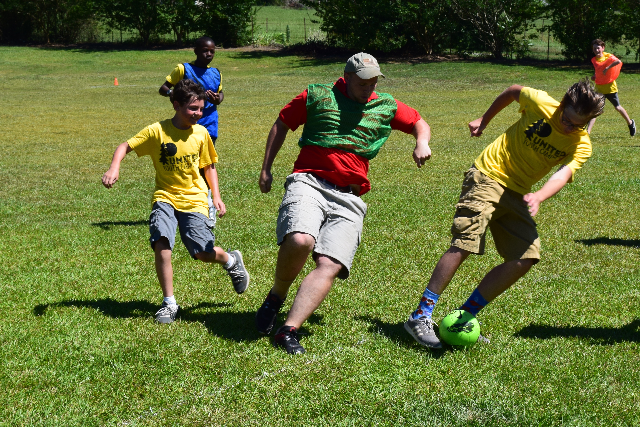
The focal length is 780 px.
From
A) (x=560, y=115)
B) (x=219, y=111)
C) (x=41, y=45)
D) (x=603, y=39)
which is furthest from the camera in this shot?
(x=41, y=45)

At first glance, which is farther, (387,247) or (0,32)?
(0,32)

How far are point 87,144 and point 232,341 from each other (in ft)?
42.7

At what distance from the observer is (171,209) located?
5887 mm

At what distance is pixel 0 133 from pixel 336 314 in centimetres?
1551

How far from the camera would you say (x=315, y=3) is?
160 ft

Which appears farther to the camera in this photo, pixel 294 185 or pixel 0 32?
pixel 0 32

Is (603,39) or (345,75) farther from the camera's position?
(603,39)

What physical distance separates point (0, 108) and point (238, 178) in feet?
51.4

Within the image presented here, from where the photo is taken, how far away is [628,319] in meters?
5.77

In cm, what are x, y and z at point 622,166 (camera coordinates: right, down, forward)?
(509, -78, 1291)

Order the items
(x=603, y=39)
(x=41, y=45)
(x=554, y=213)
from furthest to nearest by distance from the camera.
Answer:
(x=41, y=45), (x=603, y=39), (x=554, y=213)

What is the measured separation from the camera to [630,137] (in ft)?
54.9

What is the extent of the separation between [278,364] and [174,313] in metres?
1.27

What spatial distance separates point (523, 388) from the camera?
4442 millimetres

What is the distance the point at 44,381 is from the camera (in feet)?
15.0

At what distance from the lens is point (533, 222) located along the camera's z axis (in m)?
5.12

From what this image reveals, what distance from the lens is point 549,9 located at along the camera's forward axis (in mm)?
41366

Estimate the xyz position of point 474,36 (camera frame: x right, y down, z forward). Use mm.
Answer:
(8843, -10140, 44608)

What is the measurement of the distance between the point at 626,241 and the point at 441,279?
4.06 meters

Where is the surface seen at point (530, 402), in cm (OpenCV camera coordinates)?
(116, 104, 424)

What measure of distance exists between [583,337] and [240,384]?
2.45m

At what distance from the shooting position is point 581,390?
4.44m
